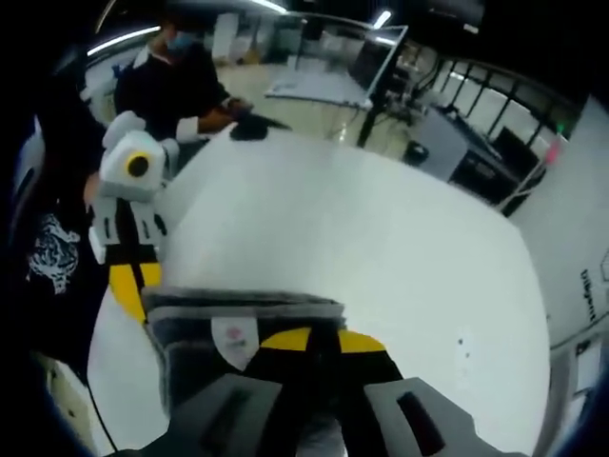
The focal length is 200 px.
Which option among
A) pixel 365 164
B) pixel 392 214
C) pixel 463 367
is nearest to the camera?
pixel 463 367

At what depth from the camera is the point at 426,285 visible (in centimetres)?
30.5

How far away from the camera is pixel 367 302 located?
0.269m

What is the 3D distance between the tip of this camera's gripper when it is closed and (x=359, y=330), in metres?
0.140

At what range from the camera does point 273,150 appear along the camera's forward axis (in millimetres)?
427

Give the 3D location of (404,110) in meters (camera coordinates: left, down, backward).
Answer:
(-1.569, -2.269, -2.822)

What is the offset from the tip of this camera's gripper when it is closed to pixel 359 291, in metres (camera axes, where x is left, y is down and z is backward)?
(-0.049, 0.020, -0.148)

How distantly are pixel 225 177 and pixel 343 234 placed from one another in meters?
0.250

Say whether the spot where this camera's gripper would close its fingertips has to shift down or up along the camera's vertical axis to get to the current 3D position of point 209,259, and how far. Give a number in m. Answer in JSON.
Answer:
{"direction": "up", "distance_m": 0.026}

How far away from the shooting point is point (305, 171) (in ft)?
1.323

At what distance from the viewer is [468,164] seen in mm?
1479

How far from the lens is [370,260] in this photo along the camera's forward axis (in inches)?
12.22

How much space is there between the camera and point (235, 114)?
2.213ft

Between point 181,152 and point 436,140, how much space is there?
2395 millimetres

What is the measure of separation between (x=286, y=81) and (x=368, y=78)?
21.8 centimetres

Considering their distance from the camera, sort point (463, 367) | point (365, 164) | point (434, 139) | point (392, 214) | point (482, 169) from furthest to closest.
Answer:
1. point (434, 139)
2. point (482, 169)
3. point (365, 164)
4. point (392, 214)
5. point (463, 367)

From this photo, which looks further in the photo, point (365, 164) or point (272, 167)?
point (365, 164)

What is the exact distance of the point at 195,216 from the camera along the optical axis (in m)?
0.289

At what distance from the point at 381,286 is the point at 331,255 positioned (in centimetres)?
8.8

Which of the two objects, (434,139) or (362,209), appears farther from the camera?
(434,139)

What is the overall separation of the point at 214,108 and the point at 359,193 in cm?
77.1

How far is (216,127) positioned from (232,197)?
53.0 cm

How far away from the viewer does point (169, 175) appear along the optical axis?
56.2cm

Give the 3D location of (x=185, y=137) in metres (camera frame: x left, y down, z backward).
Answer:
(0.481, -0.370, -0.556)

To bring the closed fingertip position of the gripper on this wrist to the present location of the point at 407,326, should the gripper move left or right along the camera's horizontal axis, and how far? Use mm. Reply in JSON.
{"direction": "right", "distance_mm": 123}

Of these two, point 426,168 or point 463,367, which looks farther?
point 426,168

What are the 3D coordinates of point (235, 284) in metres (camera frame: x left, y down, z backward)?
(0.106, 0.060, -0.245)
